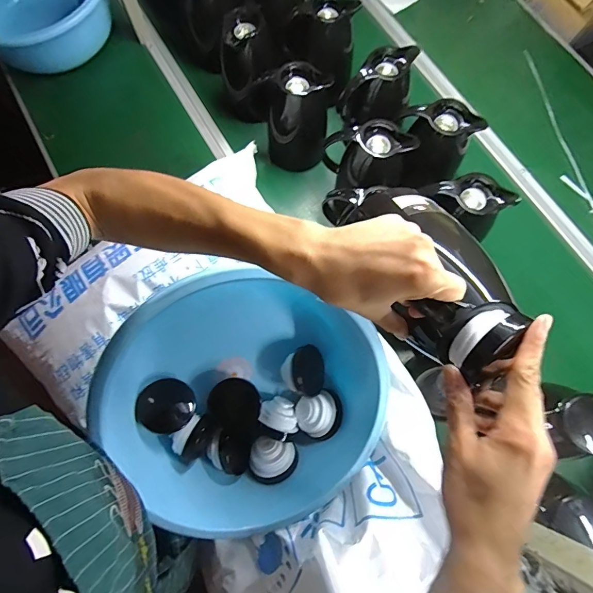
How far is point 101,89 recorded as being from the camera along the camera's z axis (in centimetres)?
102.5

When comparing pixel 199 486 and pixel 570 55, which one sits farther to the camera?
pixel 570 55

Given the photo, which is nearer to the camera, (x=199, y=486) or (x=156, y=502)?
(x=156, y=502)

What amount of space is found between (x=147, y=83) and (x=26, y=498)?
1092 millimetres

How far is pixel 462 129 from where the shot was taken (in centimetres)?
68.3

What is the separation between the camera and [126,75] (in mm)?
995

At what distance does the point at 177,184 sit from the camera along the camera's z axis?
324mm

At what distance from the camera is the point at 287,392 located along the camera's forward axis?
2.099ft

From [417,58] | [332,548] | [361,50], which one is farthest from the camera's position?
[361,50]

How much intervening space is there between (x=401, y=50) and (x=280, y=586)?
92.3cm

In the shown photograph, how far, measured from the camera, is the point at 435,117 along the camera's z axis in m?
0.70

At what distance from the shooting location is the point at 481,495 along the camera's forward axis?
0.861 ft

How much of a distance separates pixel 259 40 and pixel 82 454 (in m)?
0.83

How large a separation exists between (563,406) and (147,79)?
1159 millimetres

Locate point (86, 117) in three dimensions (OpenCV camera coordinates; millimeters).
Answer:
(-604, -515, 1113)

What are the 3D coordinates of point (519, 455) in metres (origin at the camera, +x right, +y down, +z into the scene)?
(0.153, 0.109, 0.265)

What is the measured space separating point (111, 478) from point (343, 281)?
0.878ft

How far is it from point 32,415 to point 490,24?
1317mm

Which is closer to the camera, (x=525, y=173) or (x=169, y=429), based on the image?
(x=169, y=429)

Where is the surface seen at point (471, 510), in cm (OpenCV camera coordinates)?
(12.0, 14.7, 26.5)

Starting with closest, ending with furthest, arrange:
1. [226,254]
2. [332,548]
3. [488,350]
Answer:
[488,350]
[226,254]
[332,548]

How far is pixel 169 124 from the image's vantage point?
119.4 cm

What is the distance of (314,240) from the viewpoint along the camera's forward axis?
0.964 ft
